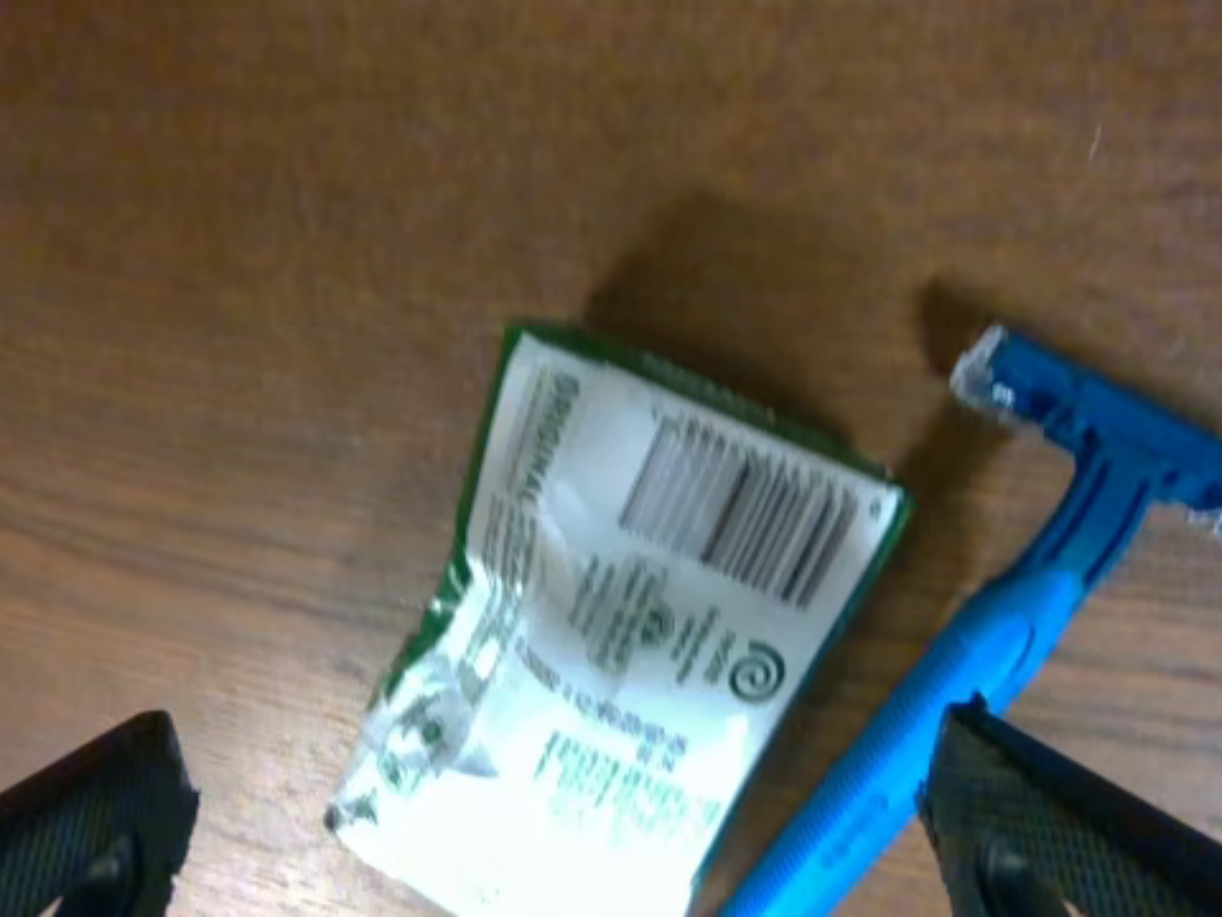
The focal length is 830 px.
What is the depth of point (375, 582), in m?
0.15
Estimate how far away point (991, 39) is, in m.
0.11
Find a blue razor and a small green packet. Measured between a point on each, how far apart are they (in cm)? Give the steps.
Blue razor: at (1154, 459), depth ≈ 10.1 cm
Small green packet: at (678, 531), depth ≈ 10.1 cm
Offset in the image plane ≈ 5.9 cm
Depth offset = 10.1 - 10.1 = 0.0 cm
Total distance = √(offset in the image plane² + depth offset²) = √(5.9² + 0.0²) = 5.9 cm
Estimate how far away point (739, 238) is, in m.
0.12
